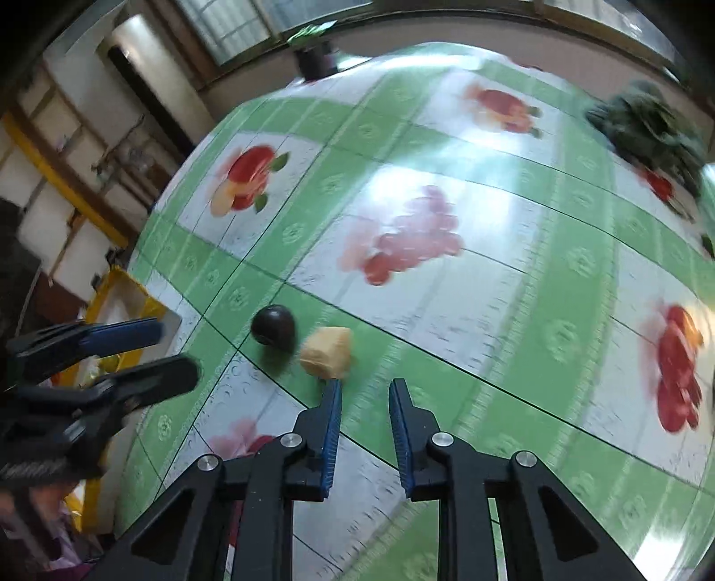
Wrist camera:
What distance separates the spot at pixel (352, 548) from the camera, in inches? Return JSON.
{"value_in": 4.2}
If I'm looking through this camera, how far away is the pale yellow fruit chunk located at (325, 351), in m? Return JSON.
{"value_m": 0.136}
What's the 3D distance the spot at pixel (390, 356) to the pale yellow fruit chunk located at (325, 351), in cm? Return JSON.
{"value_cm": 3.5}
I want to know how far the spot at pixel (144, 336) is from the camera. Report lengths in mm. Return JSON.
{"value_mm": 138}
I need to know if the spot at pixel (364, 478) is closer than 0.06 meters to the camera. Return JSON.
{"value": false}
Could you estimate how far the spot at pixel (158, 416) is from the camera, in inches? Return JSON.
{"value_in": 7.1}
